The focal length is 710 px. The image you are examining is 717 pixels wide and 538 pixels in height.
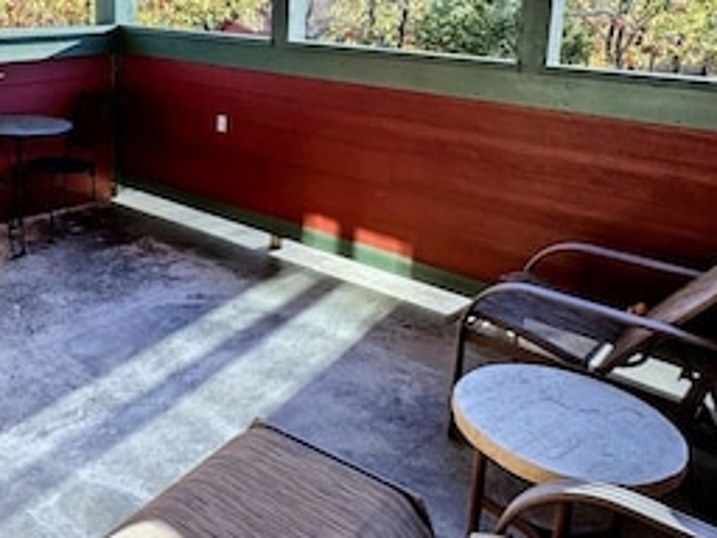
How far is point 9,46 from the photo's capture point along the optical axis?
3.88 metres

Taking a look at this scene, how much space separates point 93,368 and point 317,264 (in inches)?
58.9

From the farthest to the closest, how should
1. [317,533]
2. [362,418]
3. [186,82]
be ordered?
[186,82] → [362,418] → [317,533]

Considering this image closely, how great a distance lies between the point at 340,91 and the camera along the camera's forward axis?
3.77 meters

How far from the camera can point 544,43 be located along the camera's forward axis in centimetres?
315

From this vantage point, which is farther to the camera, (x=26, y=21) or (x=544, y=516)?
(x=26, y=21)

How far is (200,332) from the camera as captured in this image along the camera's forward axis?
10.4ft

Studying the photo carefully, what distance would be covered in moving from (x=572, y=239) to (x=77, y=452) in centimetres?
220

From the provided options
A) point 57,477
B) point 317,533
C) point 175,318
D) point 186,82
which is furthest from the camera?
point 186,82

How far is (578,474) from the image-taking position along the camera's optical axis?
71.0 inches

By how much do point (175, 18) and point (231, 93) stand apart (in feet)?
6.61

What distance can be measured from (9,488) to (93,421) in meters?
0.40

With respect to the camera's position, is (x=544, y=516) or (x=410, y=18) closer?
(x=544, y=516)

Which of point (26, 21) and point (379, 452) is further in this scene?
point (26, 21)

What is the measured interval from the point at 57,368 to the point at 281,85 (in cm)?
200

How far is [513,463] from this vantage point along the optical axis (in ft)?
6.02

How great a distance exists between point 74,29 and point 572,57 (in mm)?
3489

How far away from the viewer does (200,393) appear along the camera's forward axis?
276 centimetres

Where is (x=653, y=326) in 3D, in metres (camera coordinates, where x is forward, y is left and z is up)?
(2.32, -0.80, -0.12)

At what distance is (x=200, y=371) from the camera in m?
2.90

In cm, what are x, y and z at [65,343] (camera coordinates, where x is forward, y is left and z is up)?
(297, 125, -31)

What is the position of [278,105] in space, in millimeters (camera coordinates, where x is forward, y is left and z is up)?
(4010, 471, 952)

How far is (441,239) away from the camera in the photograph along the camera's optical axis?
3725 mm
